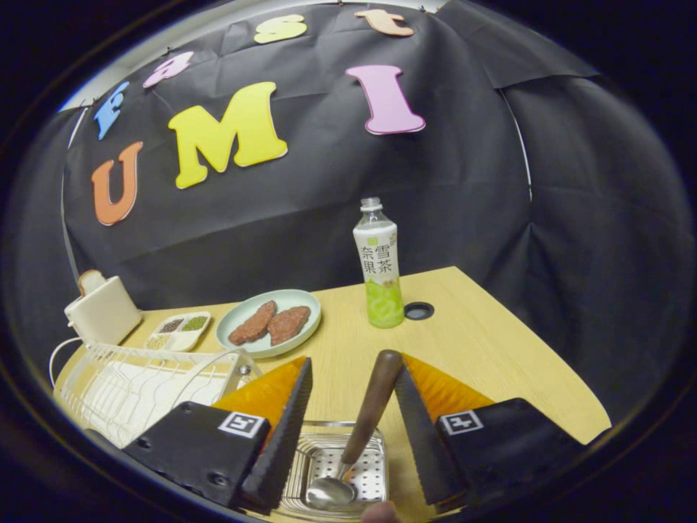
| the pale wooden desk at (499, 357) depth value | 22.2cm |
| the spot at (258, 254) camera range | 60.3cm |
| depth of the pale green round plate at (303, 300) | 46.0cm |
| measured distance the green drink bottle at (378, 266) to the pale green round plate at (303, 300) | 21.8cm |
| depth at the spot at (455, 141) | 52.4cm |
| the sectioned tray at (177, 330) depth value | 38.5cm |
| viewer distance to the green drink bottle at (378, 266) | 30.6cm |
